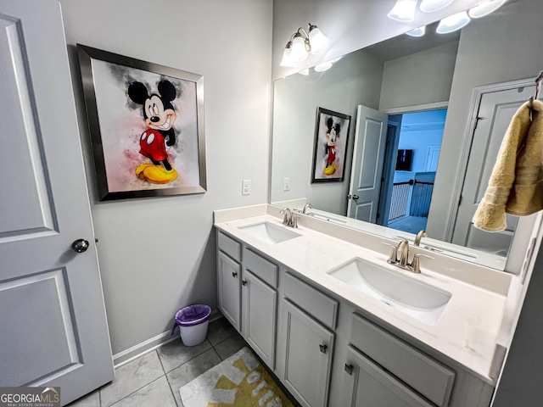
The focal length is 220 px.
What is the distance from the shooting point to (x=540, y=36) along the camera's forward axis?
0.79 meters

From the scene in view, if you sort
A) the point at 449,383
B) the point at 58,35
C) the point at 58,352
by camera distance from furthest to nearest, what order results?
the point at 58,352
the point at 58,35
the point at 449,383

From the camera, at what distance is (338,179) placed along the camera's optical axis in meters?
1.62

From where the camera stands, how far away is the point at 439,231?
3.62 ft

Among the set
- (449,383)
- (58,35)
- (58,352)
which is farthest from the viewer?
(58,352)

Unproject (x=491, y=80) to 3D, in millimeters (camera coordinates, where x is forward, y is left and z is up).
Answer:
(913, -912, 511)

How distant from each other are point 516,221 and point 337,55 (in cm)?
128

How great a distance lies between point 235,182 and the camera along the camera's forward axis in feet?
5.91

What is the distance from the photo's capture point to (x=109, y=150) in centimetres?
122

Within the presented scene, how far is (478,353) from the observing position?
0.63m

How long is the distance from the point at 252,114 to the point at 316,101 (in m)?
0.51

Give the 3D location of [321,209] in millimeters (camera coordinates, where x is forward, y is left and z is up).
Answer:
(1712, -386, -49)

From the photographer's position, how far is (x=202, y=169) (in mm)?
1575

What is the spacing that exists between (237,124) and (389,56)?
3.48 feet

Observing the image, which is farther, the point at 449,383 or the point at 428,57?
the point at 428,57

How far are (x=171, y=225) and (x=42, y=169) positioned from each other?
0.72 metres

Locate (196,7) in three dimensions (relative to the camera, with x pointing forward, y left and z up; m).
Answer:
(1.39, 0.47, 1.24)

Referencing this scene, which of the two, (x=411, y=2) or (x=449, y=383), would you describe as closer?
(x=449, y=383)

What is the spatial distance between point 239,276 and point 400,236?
40.6 inches

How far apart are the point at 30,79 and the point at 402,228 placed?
1.91 metres

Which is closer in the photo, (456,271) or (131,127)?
(456,271)

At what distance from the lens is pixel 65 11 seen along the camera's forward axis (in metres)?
1.05

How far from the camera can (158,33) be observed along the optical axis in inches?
51.1
